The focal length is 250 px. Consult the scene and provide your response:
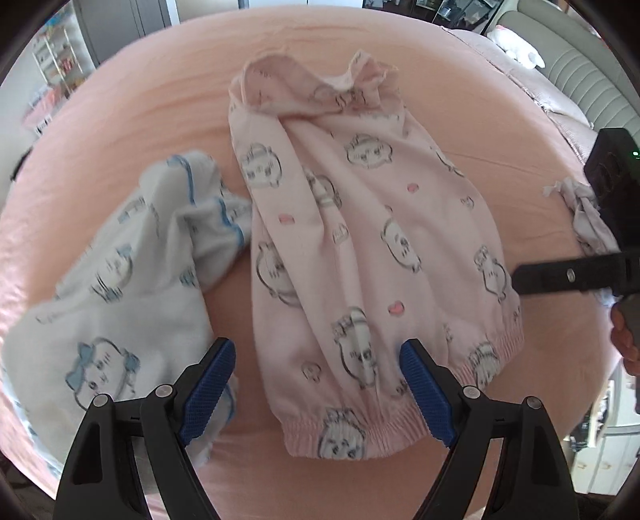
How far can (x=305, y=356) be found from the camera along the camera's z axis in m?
0.13

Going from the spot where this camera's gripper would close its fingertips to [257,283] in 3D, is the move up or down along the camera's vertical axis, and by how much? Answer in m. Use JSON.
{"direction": "up", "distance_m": 0.029}

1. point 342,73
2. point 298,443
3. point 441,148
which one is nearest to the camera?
point 298,443

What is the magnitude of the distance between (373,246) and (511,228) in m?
0.17

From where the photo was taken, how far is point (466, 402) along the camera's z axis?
0.210 ft

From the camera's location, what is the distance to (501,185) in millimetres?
208

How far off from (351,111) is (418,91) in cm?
18.7

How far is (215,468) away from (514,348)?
22.8 cm

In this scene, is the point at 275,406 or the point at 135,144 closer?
the point at 275,406

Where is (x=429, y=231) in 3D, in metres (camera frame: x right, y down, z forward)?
(0.077, -0.029, 0.153)

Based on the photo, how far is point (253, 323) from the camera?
14.7 centimetres

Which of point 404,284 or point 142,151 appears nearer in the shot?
point 404,284

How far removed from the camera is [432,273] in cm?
14.7

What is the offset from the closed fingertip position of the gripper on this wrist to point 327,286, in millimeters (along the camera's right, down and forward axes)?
(6, -28, 0)

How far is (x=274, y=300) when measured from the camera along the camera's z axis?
0.14m

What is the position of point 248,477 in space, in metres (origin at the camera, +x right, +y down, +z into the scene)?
(-0.044, 0.131, 0.114)

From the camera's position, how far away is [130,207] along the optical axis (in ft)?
0.43

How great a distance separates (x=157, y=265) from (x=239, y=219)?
6.0cm

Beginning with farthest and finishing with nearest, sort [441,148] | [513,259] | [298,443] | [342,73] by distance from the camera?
1. [342,73]
2. [441,148]
3. [513,259]
4. [298,443]

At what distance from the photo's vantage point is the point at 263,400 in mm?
133

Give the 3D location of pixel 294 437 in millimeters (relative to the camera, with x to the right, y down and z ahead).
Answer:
(-13, 94, 119)

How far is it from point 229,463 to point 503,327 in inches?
8.25

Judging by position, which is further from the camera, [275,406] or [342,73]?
[342,73]

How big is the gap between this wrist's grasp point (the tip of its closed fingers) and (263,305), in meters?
0.03

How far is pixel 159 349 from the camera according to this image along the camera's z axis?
0.10 m

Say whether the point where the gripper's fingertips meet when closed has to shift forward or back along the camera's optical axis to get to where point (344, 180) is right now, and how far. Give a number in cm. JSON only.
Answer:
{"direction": "forward", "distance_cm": 2.6}
